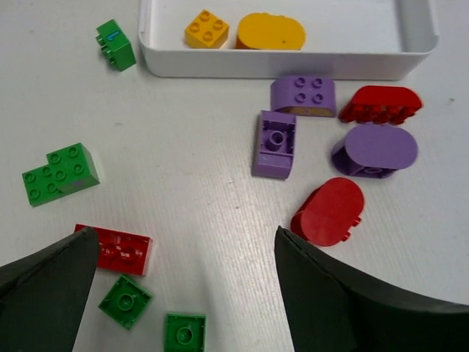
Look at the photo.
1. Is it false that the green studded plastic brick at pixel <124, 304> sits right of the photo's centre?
Yes
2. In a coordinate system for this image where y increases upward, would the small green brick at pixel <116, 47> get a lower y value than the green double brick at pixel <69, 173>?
No
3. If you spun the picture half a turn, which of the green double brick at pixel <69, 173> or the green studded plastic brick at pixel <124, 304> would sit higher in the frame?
The green studded plastic brick
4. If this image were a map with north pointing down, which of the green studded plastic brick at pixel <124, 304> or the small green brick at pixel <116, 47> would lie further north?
The green studded plastic brick
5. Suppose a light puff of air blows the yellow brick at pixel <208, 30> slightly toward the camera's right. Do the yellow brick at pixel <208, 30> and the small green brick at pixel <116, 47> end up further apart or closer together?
Further apart
